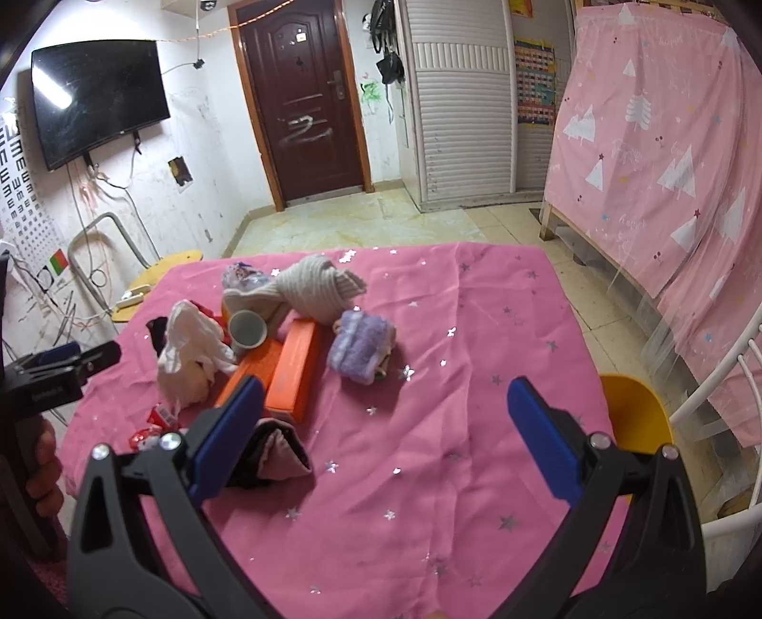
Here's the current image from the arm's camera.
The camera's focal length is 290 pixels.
Which one's nearer, the orange box located at (289,390) or the paper cup?

orange box

Quick check: the orange box located at (289,390) wider than 0.07 m? (yes/no)

no

